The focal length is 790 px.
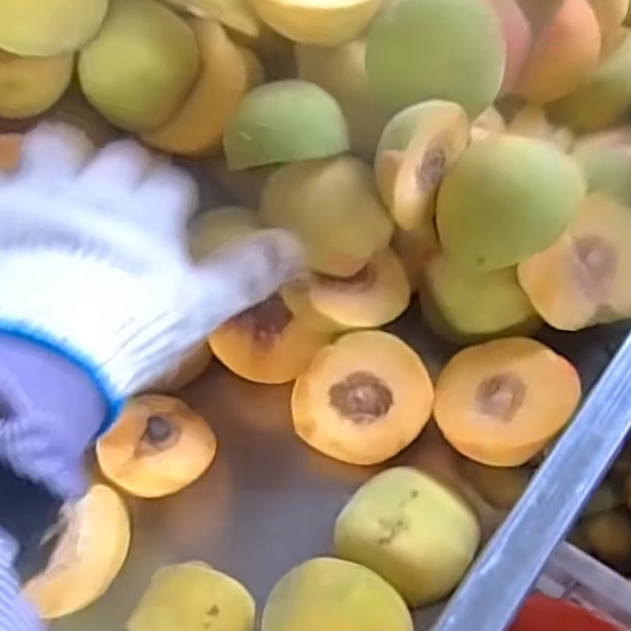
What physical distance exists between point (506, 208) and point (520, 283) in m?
0.039

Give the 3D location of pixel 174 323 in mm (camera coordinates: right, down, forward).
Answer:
(-54, 5, 309)

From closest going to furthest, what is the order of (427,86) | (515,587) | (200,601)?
(515,587)
(200,601)
(427,86)

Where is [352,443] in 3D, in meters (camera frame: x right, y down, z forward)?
(0.018, 0.062, 0.372)

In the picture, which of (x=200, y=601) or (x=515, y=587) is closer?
(x=515, y=587)

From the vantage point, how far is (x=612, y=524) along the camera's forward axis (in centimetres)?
66.7

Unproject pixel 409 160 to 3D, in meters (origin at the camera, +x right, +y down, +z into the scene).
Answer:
(0.042, -0.066, 0.351)

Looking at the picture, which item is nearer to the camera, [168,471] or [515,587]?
[515,587]

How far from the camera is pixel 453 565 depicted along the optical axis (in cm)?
32.1

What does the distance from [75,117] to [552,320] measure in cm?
23.6

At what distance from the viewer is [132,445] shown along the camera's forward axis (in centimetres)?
36.0

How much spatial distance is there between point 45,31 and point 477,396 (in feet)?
0.826

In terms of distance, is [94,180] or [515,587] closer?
[515,587]

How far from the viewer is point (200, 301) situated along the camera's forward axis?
0.324m

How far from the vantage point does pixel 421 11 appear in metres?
0.370

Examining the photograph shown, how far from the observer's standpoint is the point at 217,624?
0.331 m

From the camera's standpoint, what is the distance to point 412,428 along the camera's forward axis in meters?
0.367

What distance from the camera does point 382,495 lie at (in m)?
0.345

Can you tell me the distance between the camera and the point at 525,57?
1.362ft

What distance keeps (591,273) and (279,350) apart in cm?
15.4

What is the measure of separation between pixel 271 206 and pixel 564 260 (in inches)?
5.36

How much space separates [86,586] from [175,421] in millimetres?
88

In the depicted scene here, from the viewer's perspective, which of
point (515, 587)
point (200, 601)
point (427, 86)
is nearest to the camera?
point (515, 587)
